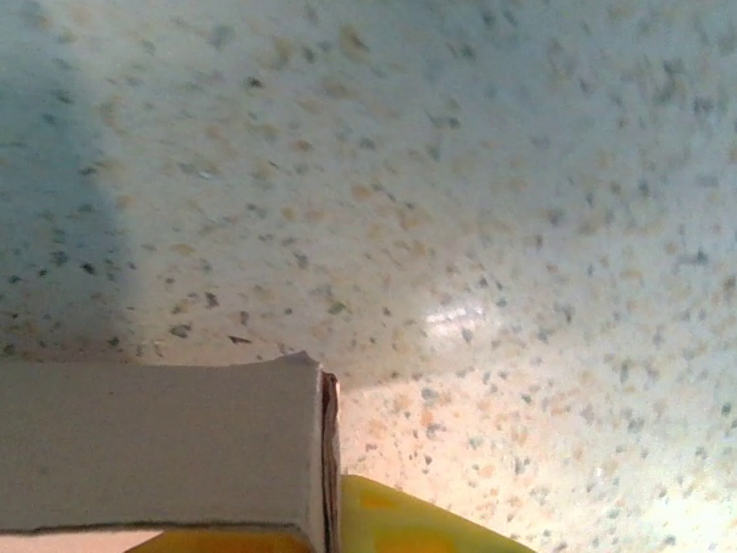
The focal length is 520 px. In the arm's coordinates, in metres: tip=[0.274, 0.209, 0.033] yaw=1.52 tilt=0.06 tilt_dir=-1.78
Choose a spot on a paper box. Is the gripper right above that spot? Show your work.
Paper box: pixel (7, 448)
Spot straight below the gripper: (331, 422)
Gap right in the image ~ -0.045 m
Gap up in the image ~ 0.022 m (measured in the arm's xy plane; from this camera angle, the point appears below the landing spot)
Image right, in the arm's axes = (cos(yaw), sin(yaw)) = (cos(1.52), sin(1.52)) = (0.051, 0.999)
Image up, in the arm's axes = (-sin(yaw), cos(yaw)) = (-0.999, 0.051)
Move = gap right * image right + gap up * image up = -0.045 * (0.051, 0.999) + 0.022 * (-0.999, 0.051) = (-0.024, -0.044) m
New position = tip + move = (0.274, 0.209) + (-0.024, -0.044) = (0.250, 0.165) m
Distance to move = sqrt((-0.024)**2 + (-0.044)**2) = 0.050 m
Lined up (within 0.02 m)? 0.050 >= 0.02, so no
